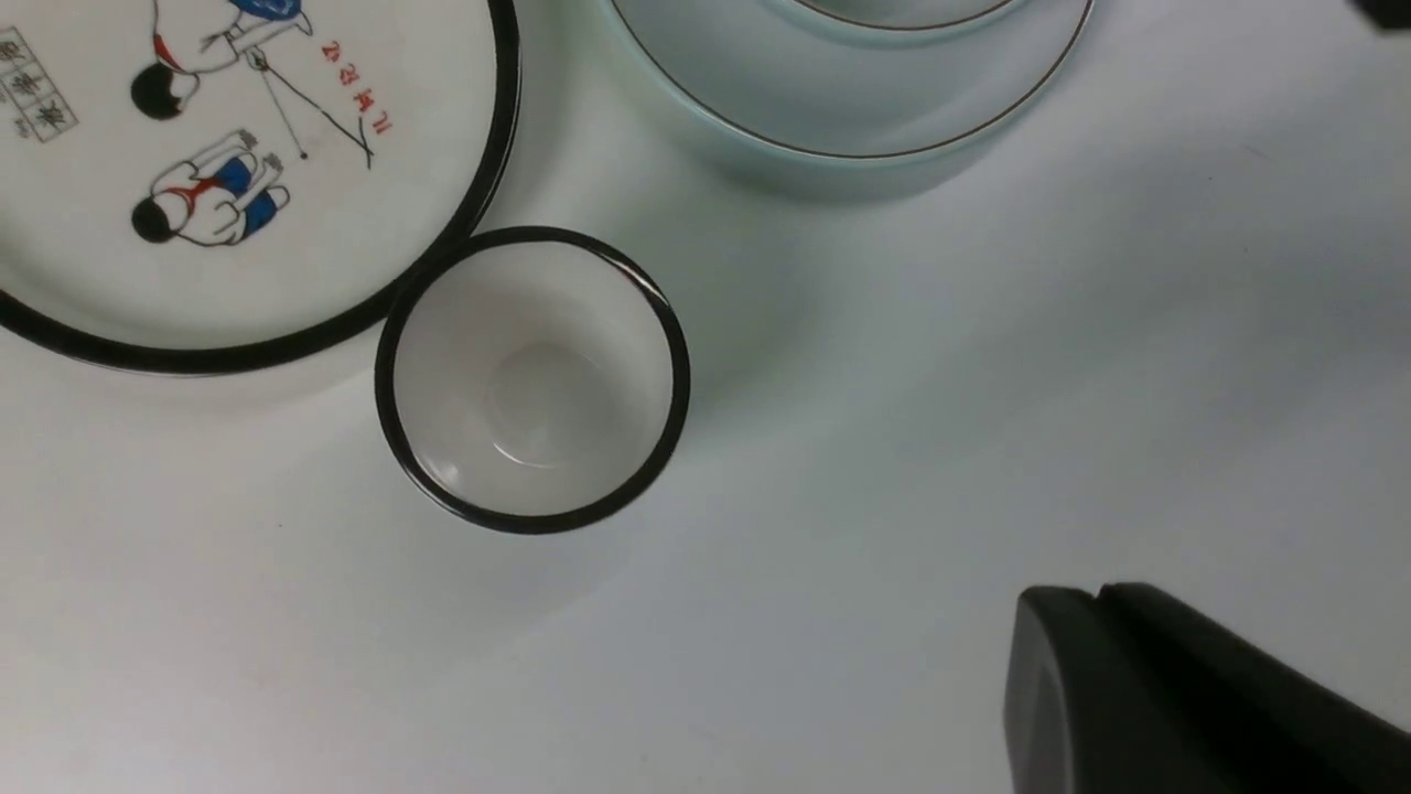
In reality, the black-rimmed cup at <531, 351> is 7.6 cm wide.
The depth at the black-rimmed cup at <531, 351> is 31.4 cm.
